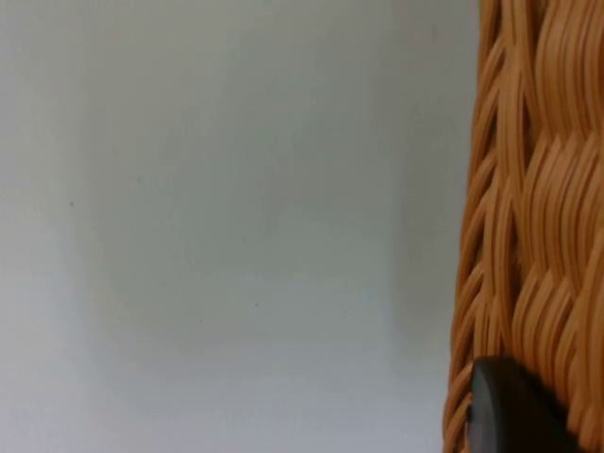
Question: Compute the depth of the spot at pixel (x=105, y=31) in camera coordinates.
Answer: 21.8 centimeters

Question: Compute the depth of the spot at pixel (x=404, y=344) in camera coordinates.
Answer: 29.8 centimeters

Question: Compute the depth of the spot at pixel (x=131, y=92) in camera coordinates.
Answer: 22.5 centimeters

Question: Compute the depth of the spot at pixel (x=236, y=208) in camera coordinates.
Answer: 24.9 centimeters

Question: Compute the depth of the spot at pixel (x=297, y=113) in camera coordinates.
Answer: 25.6 centimeters

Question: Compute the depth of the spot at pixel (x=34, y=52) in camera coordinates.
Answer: 20.9 centimeters

